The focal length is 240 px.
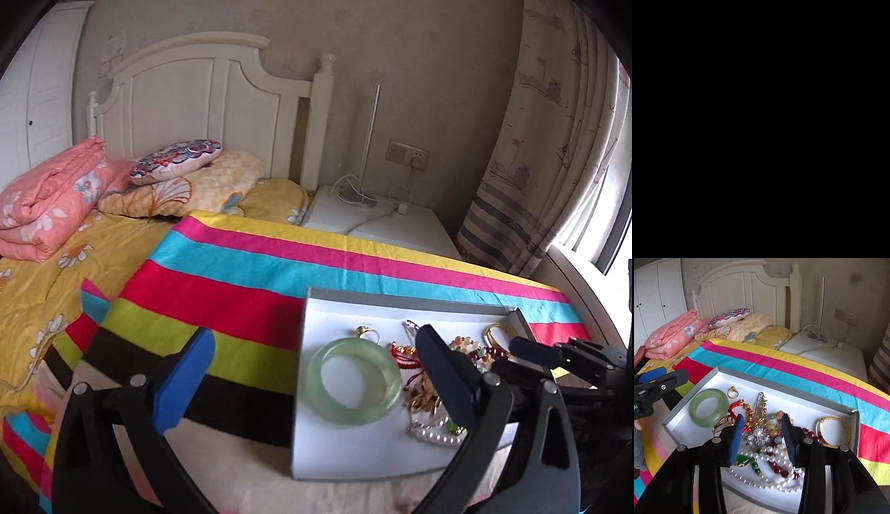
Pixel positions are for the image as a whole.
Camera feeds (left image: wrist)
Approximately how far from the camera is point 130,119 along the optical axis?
0.862 meters

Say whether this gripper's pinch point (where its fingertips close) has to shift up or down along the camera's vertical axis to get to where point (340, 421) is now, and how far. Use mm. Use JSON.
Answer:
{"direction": "down", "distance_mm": 81}

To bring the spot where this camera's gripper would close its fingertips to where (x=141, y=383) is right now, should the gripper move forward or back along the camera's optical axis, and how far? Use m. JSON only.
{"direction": "back", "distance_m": 0.069}

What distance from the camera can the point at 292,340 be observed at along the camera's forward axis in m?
0.217

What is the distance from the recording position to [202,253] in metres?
0.296

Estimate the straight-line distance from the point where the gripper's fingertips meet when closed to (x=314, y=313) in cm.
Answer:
10.3

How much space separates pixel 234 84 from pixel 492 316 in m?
1.101

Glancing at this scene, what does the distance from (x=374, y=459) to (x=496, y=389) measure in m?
0.128

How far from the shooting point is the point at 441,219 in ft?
3.304

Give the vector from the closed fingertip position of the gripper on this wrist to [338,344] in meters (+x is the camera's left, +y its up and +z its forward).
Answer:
(-0.019, -0.034, 0.061)

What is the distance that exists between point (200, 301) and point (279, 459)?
0.171 meters

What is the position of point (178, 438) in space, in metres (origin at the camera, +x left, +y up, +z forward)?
(0.100, -0.130, 0.121)

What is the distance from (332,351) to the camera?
189 millimetres

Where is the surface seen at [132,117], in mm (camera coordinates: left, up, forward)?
(978, 768, 857)

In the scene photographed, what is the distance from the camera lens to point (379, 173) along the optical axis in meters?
0.947

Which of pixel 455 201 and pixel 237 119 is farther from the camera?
pixel 455 201

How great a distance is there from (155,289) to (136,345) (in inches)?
2.98

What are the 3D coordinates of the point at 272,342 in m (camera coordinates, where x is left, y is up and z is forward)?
(0.039, -0.074, 0.211)

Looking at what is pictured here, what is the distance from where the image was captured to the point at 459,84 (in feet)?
2.168

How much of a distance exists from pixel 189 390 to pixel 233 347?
0.124 meters

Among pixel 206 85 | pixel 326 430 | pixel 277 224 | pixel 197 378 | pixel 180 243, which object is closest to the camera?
pixel 197 378

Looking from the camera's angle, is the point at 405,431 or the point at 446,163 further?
the point at 446,163

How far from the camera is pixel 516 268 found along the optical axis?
523 mm

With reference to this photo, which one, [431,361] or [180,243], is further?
[180,243]

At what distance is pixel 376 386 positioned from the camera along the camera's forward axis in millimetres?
182

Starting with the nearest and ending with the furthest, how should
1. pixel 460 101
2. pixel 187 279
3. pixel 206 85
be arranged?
pixel 187 279
pixel 460 101
pixel 206 85

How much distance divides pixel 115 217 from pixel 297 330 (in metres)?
0.814
